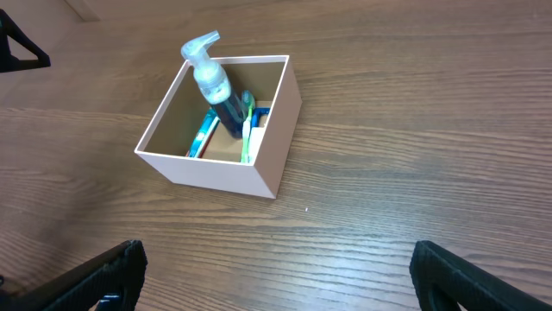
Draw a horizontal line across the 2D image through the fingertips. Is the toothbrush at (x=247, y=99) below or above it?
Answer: The toothbrush at (x=247, y=99) appears above the fingertips in the 2D image.
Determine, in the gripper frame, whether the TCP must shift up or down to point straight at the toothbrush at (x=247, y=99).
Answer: The gripper should go down.
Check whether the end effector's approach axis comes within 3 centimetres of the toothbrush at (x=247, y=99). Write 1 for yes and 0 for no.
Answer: 0
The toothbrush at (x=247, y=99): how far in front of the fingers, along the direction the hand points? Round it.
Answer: About 41 centimetres along the axis.
